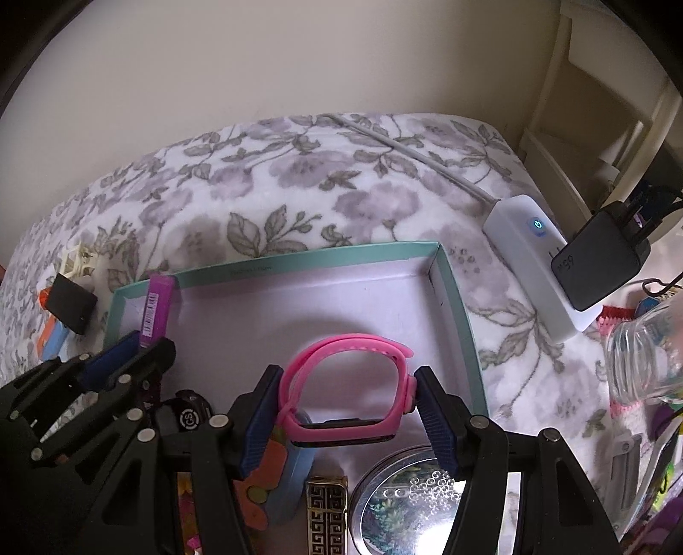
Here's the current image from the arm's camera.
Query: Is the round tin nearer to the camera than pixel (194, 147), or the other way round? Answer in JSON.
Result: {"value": "round tin"}
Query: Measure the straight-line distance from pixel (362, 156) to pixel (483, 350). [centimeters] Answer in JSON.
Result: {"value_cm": 19.9}
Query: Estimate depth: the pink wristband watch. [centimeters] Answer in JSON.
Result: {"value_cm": 13.9}
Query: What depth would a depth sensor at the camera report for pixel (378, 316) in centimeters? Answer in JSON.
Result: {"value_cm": 15.5}
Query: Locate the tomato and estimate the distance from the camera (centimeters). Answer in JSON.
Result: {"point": null, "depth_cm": null}
